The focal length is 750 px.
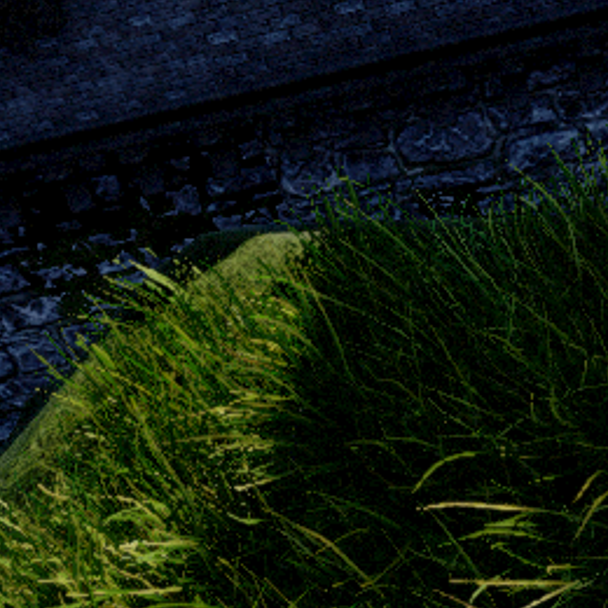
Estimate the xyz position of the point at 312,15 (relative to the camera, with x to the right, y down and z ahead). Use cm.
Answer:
(7, -334, 844)

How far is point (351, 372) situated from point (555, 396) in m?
1.01

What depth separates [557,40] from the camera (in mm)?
8306

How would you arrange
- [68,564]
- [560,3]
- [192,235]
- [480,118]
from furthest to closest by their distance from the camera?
[192,235] → [480,118] → [560,3] → [68,564]

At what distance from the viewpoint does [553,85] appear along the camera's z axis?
9141mm

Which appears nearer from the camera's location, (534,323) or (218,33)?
(534,323)

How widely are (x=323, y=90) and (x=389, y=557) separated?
291 inches

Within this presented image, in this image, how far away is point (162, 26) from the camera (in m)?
8.76

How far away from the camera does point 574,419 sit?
244 centimetres

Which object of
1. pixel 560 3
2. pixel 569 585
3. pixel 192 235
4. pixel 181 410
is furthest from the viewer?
pixel 192 235

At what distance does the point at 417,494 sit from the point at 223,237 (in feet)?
15.1

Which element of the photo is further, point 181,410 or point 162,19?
point 162,19

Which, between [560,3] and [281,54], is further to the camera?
[281,54]

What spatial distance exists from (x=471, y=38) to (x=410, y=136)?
188 cm

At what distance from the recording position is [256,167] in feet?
34.4

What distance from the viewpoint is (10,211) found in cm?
1115

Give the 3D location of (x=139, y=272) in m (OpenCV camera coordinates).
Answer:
(-2.26, -0.57, 11.86)

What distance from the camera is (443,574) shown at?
100 inches

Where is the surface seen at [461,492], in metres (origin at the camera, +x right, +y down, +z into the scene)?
(0.59, 0.66, 2.83)

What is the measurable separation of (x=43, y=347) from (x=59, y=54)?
5240mm

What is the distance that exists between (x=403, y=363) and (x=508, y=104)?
6.99 m

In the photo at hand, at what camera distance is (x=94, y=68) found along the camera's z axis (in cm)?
922

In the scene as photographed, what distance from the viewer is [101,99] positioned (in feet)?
31.1
